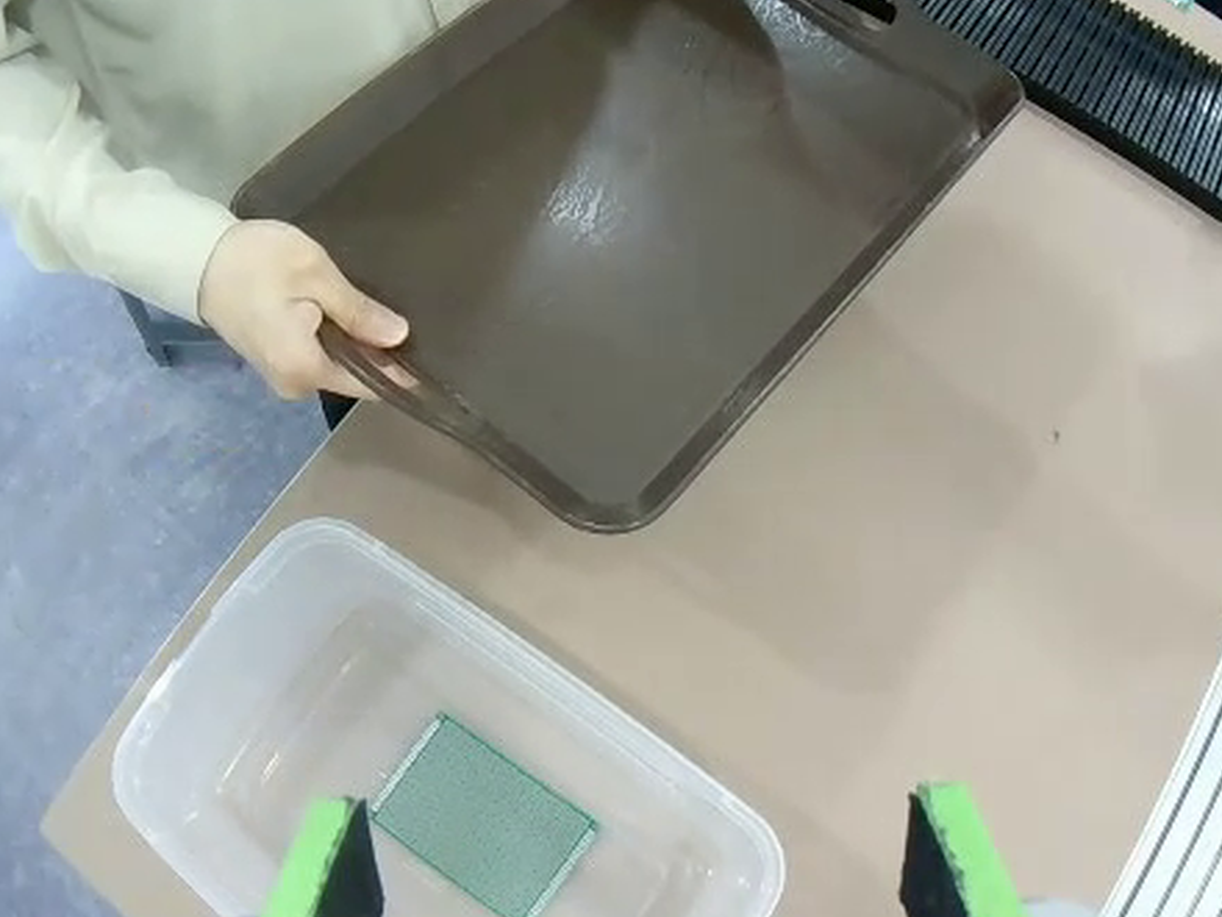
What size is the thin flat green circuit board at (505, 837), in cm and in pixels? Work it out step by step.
Real size ≈ 11.7 cm
Edge pixels: (405, 762), (562, 880)
Size in pixels = √((562 - 405)² + (880 - 762)²) = 196 px
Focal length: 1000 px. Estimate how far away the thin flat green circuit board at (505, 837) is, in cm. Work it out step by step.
Distance from the camera = focal length · real size / size in pixels = 1000 · 11.7 / 196 = 59.7 cm
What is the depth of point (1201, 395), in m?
0.681
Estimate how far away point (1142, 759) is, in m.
0.593
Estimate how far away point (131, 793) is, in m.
0.474
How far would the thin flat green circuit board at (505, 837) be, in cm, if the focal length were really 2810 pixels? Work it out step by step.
Distance from the camera = focal length · real size / size in pixels = 2810 · 11.7 / 196 = 167.7 cm
